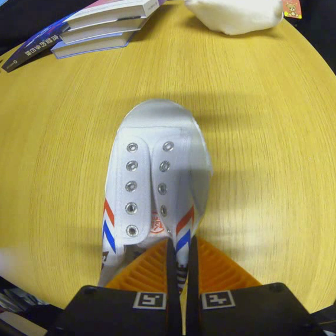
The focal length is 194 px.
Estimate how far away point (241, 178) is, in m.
0.189
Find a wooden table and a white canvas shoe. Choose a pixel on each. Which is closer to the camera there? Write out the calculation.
Wooden table: pixel (273, 139), depth ≈ 20.1 cm
White canvas shoe: pixel (155, 163), depth ≈ 15.3 cm
Comparison: 15.3 < 20.1
Closer: white canvas shoe
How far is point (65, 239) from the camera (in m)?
0.179
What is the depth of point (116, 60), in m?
0.264
